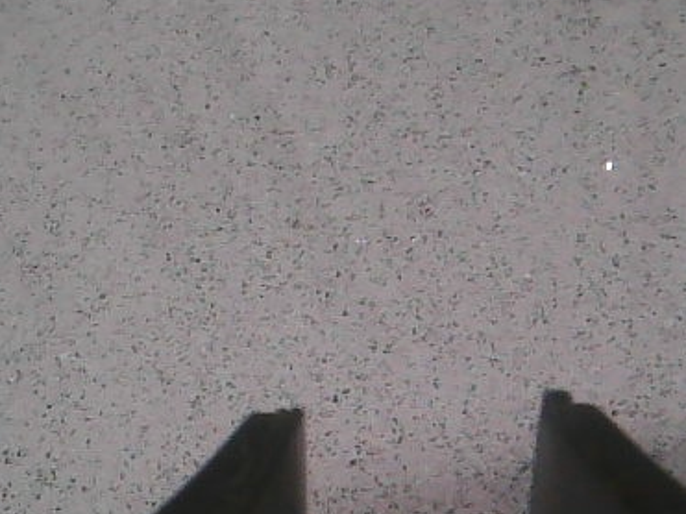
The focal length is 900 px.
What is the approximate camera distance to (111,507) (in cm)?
38.5

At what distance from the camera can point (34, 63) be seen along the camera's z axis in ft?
1.731

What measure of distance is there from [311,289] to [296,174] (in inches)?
2.49

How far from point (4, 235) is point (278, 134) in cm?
14.7

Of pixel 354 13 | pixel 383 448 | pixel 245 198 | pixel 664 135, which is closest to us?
pixel 383 448

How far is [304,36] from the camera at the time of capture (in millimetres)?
478

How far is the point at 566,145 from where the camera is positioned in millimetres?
400

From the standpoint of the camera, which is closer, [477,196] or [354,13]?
[477,196]

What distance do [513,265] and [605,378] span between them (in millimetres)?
63

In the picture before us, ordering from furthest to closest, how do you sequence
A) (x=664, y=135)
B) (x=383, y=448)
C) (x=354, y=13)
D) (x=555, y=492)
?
(x=354, y=13) > (x=664, y=135) > (x=383, y=448) > (x=555, y=492)

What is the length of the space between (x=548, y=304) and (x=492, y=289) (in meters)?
0.024

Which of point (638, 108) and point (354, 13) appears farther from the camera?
point (354, 13)

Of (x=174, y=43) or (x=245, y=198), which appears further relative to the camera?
(x=174, y=43)

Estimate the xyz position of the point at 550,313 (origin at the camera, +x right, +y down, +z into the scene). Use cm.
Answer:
(8.5, 2.3, 36.5)

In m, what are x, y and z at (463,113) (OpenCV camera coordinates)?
(0.057, -0.068, 0.425)

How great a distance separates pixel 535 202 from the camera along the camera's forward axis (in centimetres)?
39.1

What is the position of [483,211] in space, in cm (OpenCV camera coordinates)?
(6.2, -2.0, 39.7)

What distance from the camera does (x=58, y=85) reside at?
51.3 centimetres

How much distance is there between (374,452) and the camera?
0.361 meters

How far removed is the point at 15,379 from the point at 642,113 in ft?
1.011

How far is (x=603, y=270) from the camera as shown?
36.7 cm

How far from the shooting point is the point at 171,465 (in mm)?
386

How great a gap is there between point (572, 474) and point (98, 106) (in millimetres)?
434
